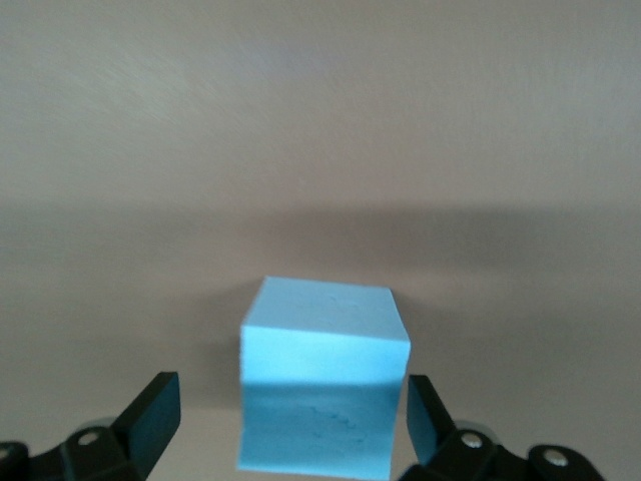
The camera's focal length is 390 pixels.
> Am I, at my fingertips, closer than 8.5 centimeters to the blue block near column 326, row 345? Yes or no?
yes
